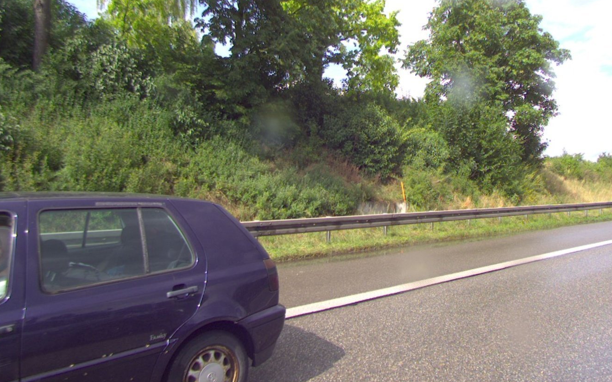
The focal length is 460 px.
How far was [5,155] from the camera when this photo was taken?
397 inches

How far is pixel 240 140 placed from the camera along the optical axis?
586 inches

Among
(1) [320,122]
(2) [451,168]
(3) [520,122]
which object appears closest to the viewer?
(1) [320,122]

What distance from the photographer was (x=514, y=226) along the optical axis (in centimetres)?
1502

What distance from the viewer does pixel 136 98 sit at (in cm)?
1354

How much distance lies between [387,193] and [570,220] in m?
7.43

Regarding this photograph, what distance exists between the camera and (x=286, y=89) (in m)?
18.2

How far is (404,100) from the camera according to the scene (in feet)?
81.8

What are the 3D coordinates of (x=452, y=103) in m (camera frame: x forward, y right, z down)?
(21.56, 6.98, -4.00)

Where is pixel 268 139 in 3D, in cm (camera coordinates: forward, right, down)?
(1658, -134, -178)

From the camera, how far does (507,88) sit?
90.9 feet

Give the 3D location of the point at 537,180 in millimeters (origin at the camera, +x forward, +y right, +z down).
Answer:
(25220, 12933, -550)

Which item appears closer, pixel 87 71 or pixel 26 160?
pixel 26 160

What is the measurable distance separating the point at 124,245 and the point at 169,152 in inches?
377

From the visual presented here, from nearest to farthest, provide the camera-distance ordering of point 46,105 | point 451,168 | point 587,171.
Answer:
point 46,105 < point 451,168 < point 587,171

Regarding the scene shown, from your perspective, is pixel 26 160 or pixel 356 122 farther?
pixel 356 122

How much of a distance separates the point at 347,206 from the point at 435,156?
7660 mm

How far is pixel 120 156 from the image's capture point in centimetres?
1116

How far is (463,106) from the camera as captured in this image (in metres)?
21.2

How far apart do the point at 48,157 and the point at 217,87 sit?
677 centimetres

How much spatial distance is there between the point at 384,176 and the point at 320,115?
3.76m

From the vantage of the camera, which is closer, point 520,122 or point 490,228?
point 490,228

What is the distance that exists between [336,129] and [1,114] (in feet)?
40.7
